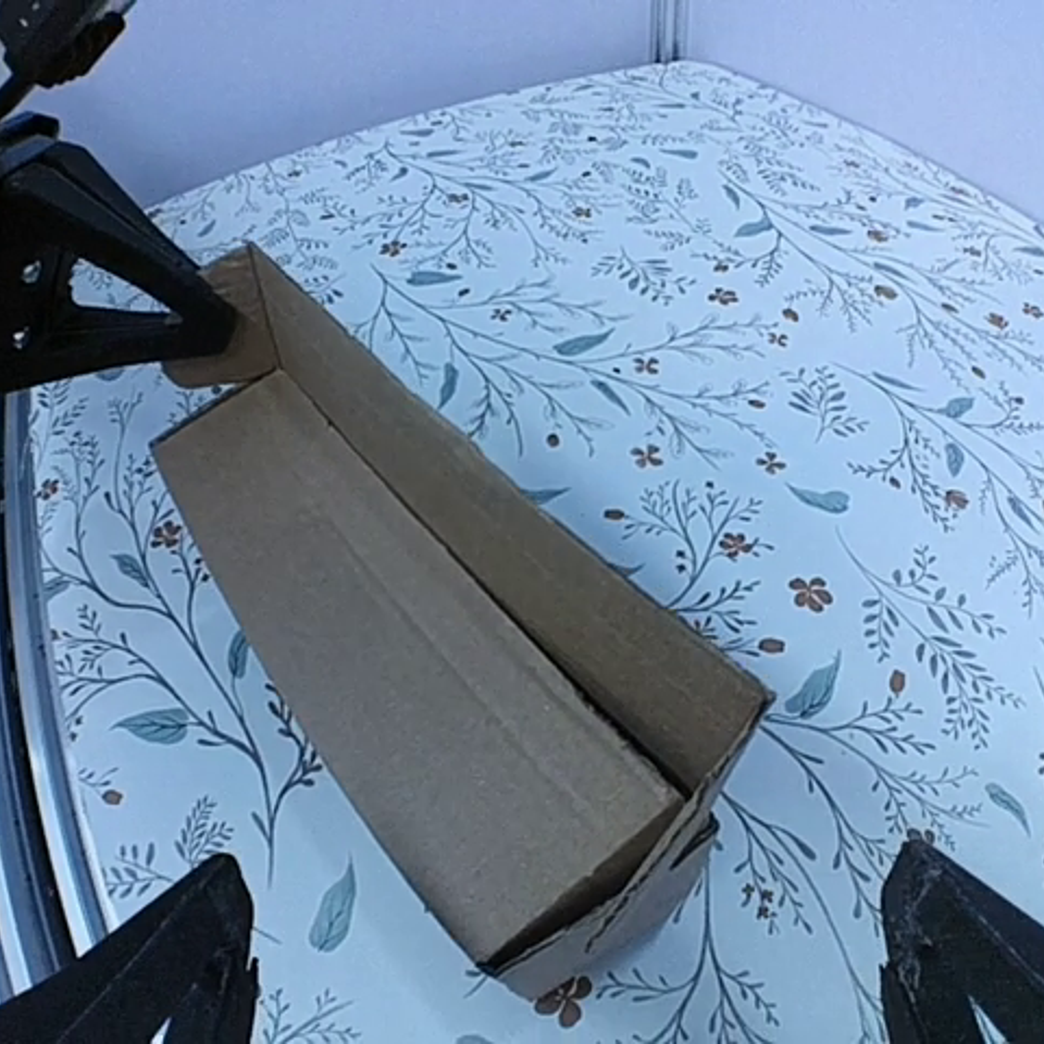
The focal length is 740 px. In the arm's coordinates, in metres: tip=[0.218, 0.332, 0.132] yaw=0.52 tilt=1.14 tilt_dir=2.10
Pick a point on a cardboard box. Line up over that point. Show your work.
Cardboard box: at (527, 727)
Where the gripper would land: (571, 931)
Gap right in the image ~ -0.007 m
Gap up in the image ~ 0.038 m
Image right, in the arm's axes = (cos(yaw), sin(yaw)) = (cos(0.52), sin(0.52)) = (0.868, 0.497)
Image up, in the arm's axes = (-sin(yaw), cos(yaw)) = (-0.497, 0.868)
Move = gap right * image right + gap up * image up = -0.007 * (0.868, 0.497) + 0.038 * (-0.497, 0.868) = (-0.025, 0.030) m
Goal = tip + move = (0.218, 0.332) + (-0.025, 0.030) = (0.193, 0.362) m
Length of the move = sqrt((-0.025)**2 + 0.030**2) = 0.039 m
Lined up before the move (within 0.02 m)? 0.039 >= 0.02, so no
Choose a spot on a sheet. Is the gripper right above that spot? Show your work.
Sheet: at (929, 468)
Where the gripper would land: (571, 931)
Gap right in the image ~ 0.169 m
Gap up in the image ~ 0.196 m
Image right, in the arm's axes = (cos(yaw), sin(yaw)) = (cos(0.52), sin(0.52)) = (0.868, 0.497)
Image up, in the arm's axes = (-sin(yaw), cos(yaw)) = (-0.497, 0.868)
Move = gap right * image right + gap up * image up = 0.169 * (0.868, 0.497) + 0.196 * (-0.497, 0.868) = (0.049, 0.254) m
Goal = tip + move = (0.218, 0.332) + (0.049, 0.254) = (0.267, 0.586) m
Length of the move = sqrt(0.049**2 + 0.254**2) = 0.259 m
Lined up (within 0.02 m)? 0.259 >= 0.02, so no
